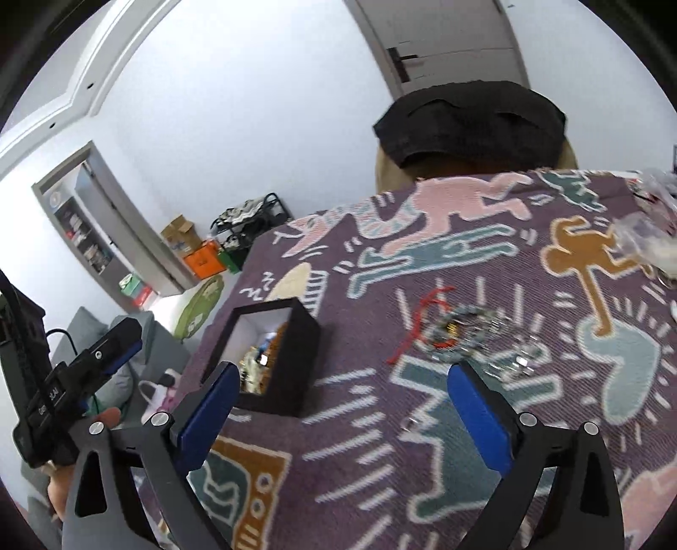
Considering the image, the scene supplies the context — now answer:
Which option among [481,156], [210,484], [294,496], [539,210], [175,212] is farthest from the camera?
[175,212]

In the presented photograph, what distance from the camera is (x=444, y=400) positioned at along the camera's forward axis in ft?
0.646

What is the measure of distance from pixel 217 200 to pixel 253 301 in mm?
1936

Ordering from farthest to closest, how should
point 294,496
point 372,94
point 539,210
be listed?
1. point 372,94
2. point 539,210
3. point 294,496

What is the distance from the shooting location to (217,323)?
15.79 inches

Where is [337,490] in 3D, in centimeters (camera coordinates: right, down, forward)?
(-0.5, 16.9, 17.3)

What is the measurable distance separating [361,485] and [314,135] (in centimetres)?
175.0

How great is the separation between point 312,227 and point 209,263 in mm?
2251

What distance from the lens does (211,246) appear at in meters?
2.195

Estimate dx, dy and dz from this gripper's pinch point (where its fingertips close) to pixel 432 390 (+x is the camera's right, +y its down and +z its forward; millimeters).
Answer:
(77, 51, 78)

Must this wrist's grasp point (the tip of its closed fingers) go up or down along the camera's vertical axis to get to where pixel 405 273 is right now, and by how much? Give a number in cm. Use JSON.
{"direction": "up", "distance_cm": 5.9}

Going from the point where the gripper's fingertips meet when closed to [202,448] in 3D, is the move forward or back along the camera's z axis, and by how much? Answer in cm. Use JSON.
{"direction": "back", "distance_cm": 5.9}

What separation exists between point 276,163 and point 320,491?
1873 millimetres

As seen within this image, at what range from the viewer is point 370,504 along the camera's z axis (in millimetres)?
156

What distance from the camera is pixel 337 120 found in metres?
1.366

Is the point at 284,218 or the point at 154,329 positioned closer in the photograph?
the point at 154,329

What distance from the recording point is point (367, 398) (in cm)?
22.9

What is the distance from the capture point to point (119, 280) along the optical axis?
2559 millimetres

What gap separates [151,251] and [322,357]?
9.369 ft

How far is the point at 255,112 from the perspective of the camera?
1.357 meters

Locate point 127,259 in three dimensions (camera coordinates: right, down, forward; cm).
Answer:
(-265.6, -39.7, 237.8)

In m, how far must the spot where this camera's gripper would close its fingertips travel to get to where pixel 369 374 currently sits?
0.127

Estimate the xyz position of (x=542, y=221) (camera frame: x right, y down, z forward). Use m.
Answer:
(0.276, -0.096, 0.272)

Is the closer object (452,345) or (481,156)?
(452,345)

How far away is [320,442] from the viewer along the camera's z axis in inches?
8.40

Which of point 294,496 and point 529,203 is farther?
point 529,203

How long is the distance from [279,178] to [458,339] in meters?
1.827
